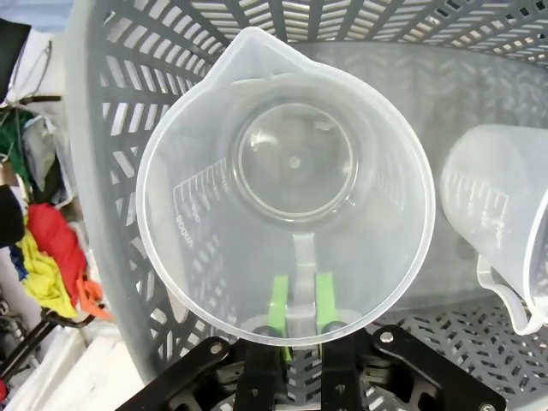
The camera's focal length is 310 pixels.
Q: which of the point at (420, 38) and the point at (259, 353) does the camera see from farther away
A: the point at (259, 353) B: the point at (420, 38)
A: B: the point at (420, 38)
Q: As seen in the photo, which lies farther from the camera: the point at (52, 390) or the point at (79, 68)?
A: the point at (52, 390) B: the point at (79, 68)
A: A: the point at (52, 390)
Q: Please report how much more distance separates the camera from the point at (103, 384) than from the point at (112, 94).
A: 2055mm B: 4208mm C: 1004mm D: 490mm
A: C: 1004mm
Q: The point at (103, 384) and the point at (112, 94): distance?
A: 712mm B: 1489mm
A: B: 1489mm
